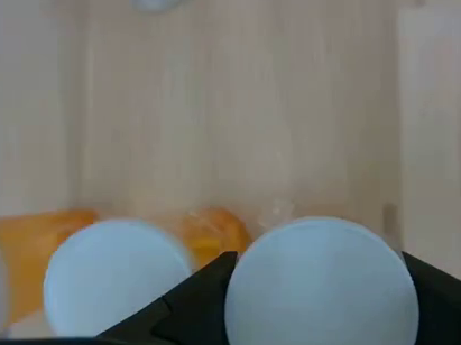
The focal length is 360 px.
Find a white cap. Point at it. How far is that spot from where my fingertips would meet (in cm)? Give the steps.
Where the fingertips would meet: pixel (309, 269), depth ≈ 11.0 cm
White cap: pixel (119, 263), depth ≈ 10.5 cm
Ahead = object depth - fingertip depth = 10.5 - 11.0 = -0.5 cm
Right of the fingertips ≈ -5.6 cm
Down from the fingertips ≈ -0.2 cm
Distance = √(ahead² + right² + down²) = √((-0.5)² + (-5.6)² + (-0.2)²) = 5.6 cm
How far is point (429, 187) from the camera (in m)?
0.285
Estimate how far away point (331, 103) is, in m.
0.152
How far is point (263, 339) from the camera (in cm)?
8.9
